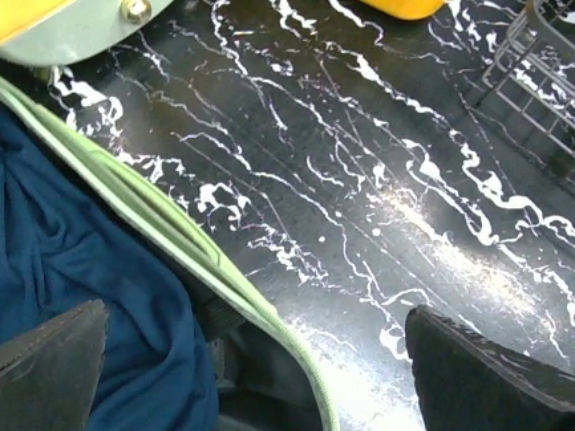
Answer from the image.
### How much distance separates the camera from point <268, 263>? Tell me briefly.
The camera is separated from point <268, 263> by 42.6 cm.

### How far away from the viewer does point <308, 149> sit? Tell me briefly.
The distance between the lens and point <308, 149> is 46.1 cm.

### Not the pixel distance, the real one: how far is point <380, 333> from point <497, 406>? Tell me briefly.
Going straight from point <380, 333> to point <497, 406> covers 34.2 cm.

### Point <497, 406> vs point <380, 333>, which is nearer the lens? Use a full sentence.
Looking at point <497, 406> and point <380, 333>, the camera sits closer to point <497, 406>.

### distance from camera to point <206, 275>? Tell me briefly.
The camera's distance to point <206, 275> comes out to 29.8 cm.

### Please report the distance between the lens and point <501, 288>. Tell me briefly.
Measured from the camera, point <501, 288> is 45.7 cm away.

### What's the camera's distance to point <543, 110>? Tell me briefly.
The photo places point <543, 110> at a depth of 51.8 cm.

